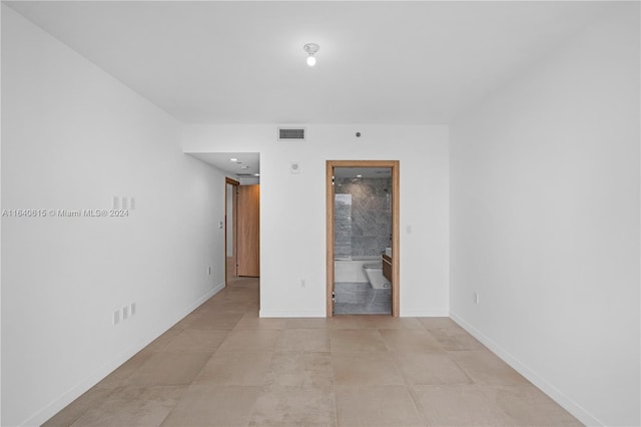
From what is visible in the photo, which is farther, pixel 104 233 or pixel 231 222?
pixel 231 222

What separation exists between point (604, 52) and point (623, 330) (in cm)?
166

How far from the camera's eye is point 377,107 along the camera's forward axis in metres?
3.71

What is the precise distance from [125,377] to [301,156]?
307 centimetres

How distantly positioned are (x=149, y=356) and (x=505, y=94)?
4237 mm

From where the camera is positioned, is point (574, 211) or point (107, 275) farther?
point (107, 275)

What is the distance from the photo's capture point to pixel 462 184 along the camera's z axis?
4.01 m

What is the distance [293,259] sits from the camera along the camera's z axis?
4.43 meters

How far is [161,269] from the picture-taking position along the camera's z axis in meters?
3.75

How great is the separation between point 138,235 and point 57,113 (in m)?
1.37

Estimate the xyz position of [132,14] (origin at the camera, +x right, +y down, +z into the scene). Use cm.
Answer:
(-115, -122, 199)

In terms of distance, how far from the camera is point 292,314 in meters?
4.41

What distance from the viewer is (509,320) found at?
9.79 ft

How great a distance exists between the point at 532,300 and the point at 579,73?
1.72 metres

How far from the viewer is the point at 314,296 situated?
4.43m

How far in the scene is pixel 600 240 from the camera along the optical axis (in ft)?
6.60

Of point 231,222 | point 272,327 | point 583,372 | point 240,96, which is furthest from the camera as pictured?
point 231,222

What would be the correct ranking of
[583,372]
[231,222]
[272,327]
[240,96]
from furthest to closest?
[231,222] → [272,327] → [240,96] → [583,372]

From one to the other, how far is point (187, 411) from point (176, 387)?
1.26ft

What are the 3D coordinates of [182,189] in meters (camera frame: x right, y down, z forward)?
(-1.85, -0.32, 4.35)

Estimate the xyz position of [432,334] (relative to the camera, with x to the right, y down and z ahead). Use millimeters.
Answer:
(1294, 1399, 3760)

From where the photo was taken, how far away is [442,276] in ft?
14.6
